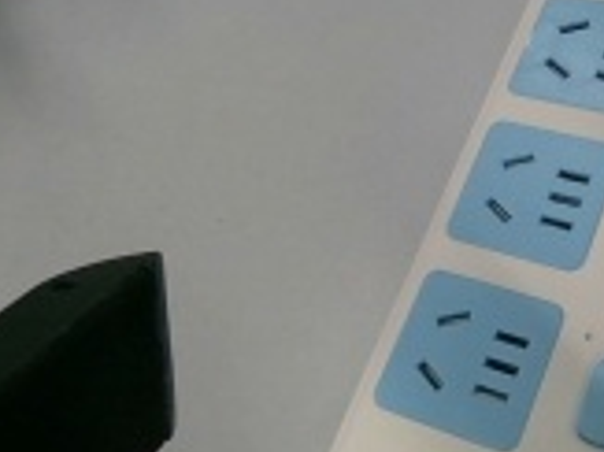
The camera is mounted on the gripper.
<question>How far away from the viewer does the point at <146, 376> sit?</question>
<answer>93 mm</answer>
<question>Please give distance of the power strip at <561, 290> from the point at <72, 90>.</question>
<answer>206 mm</answer>
<question>How far does the point at <331, 42> lie from the point of view of this shot?</question>
<answer>272 mm</answer>
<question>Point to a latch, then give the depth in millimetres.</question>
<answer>latch not found</answer>
